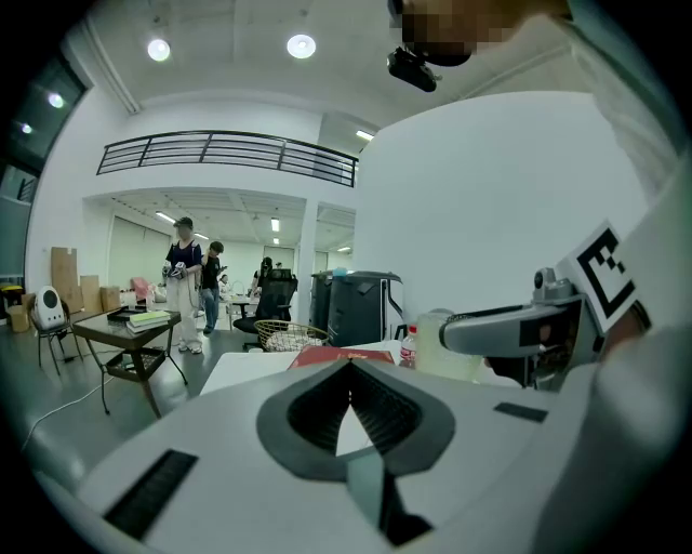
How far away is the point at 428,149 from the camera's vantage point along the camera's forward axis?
4.789 ft

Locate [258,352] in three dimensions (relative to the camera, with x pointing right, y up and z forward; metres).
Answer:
(-0.677, -0.587, 1.113)

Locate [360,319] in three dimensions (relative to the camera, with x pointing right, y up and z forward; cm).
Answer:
(12.4, -37.0, 137.1)

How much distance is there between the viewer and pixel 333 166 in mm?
2996

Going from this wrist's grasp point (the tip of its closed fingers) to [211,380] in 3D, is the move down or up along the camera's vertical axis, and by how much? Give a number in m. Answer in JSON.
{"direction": "down", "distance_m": 0.208}

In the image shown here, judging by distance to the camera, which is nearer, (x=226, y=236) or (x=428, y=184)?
(x=428, y=184)

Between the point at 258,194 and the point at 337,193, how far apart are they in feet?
4.73

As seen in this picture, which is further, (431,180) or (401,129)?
(401,129)

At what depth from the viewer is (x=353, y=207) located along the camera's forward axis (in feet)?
9.96

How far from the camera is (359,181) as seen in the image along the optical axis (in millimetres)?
2966

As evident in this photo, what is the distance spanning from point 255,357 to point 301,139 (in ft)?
13.22

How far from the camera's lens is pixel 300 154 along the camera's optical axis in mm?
2754

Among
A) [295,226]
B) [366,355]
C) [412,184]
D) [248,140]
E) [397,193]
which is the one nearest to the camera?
[366,355]

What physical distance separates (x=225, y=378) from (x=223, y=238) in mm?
6739

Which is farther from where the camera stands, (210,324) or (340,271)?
(210,324)

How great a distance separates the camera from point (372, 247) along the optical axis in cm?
243.4

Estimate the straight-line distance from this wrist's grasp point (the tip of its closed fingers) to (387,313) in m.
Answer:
1.40

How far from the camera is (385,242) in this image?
7.045 feet

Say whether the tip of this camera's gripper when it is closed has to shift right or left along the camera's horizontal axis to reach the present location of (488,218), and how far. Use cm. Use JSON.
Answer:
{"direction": "right", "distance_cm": 108.6}

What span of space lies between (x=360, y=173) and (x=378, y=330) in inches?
117.34

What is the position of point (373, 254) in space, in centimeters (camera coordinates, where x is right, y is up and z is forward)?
(40.8, 32.8, 238.5)

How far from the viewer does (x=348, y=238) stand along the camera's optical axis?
5.46 meters

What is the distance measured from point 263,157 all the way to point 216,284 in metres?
2.49

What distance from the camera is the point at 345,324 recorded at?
1.39m

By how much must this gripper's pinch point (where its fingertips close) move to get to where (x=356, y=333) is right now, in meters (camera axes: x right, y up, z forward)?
(0.081, -0.446, 1.269)

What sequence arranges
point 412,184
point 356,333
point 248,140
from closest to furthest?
point 356,333, point 412,184, point 248,140

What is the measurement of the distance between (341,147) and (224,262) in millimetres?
5591
